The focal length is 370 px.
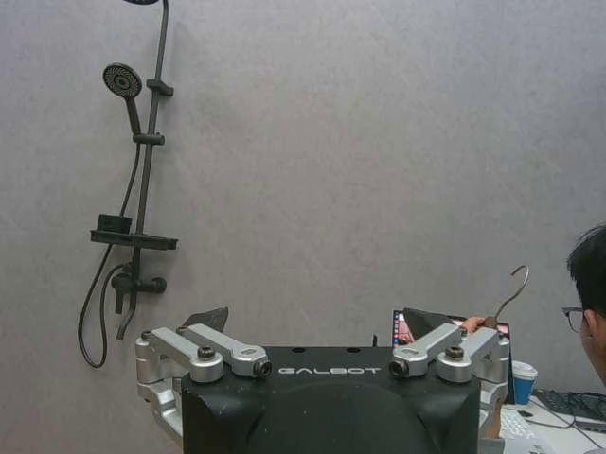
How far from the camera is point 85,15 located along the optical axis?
4.630ft

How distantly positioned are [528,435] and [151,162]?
143.9 cm

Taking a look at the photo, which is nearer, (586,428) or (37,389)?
(586,428)

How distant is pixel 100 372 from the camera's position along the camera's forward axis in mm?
1397

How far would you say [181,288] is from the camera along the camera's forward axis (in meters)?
1.370

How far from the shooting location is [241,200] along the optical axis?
1353 mm

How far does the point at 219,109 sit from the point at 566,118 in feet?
3.964

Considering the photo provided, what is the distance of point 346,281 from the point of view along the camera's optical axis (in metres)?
1.320

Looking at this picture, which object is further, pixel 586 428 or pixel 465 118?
pixel 465 118

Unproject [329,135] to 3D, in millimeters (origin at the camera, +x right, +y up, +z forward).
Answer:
(107, 338, 1326)

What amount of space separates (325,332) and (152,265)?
68.0 cm

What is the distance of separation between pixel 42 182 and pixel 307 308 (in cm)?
112.6

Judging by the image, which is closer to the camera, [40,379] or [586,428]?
[586,428]

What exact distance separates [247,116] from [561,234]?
1.165 m

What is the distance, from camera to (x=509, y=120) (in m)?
1.273

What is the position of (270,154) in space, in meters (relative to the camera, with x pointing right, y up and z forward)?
(-0.107, 0.274, 1.344)

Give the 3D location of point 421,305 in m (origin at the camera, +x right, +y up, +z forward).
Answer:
(0.424, -0.260, 1.298)

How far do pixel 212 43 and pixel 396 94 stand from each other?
27.45 inches

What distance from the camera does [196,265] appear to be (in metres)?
1.366

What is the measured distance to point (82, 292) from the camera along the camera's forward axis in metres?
1.403

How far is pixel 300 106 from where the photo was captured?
4.382 feet
